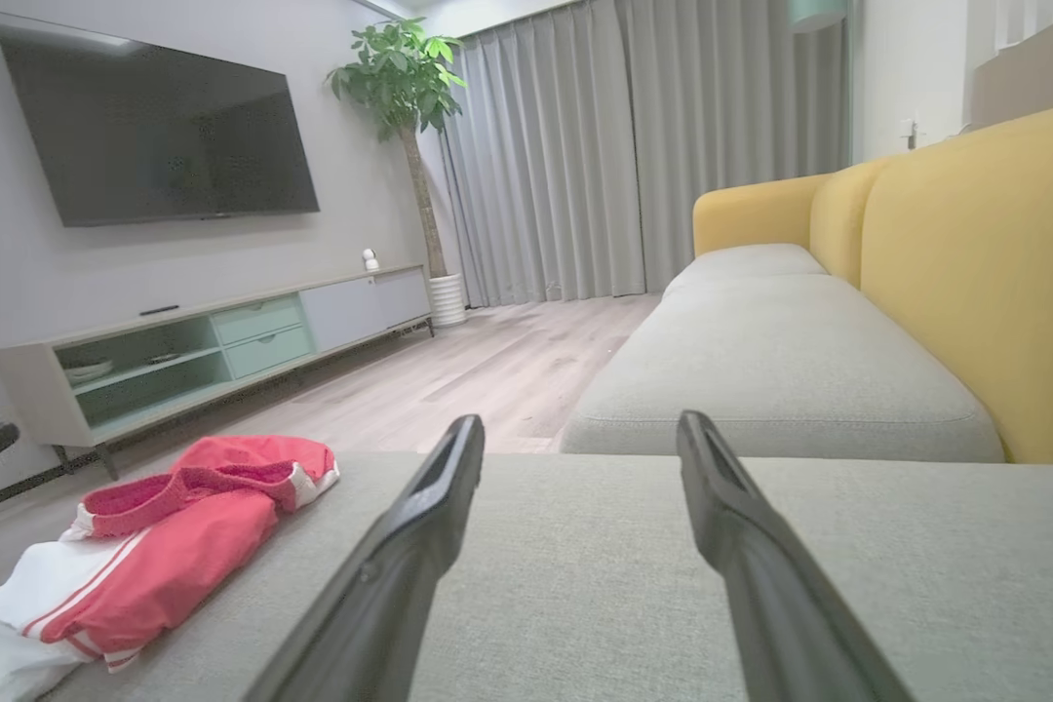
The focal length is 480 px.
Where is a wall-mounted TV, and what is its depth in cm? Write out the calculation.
Pixel: (155, 136)
Opposite edges: (150, 44), (161, 220)
Apparent size = √((161 - 150)² + (220 - 44)²) = 176 px
Real size ≈ 75.9 cm
Depth = focal length × real size / apparent size = 480 × 75.9 / 176 = 207.0 cm
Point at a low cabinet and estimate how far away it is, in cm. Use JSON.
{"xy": [213, 351], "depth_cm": 197.5}
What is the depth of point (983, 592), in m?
0.26
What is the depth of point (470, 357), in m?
2.59
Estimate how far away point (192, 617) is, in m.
0.34
